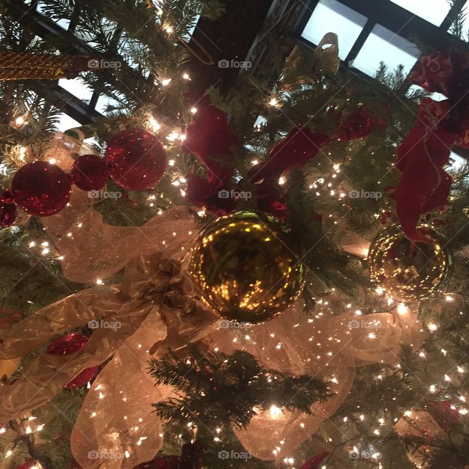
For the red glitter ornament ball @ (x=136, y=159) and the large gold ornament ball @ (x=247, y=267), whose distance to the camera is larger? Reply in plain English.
Looks like the red glitter ornament ball.
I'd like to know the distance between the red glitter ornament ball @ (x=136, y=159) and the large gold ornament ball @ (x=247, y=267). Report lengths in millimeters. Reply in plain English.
roughly 224 millimeters
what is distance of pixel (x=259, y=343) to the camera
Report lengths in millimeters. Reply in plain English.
It's about 692 millimeters away.
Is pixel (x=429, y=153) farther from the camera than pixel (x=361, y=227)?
No.
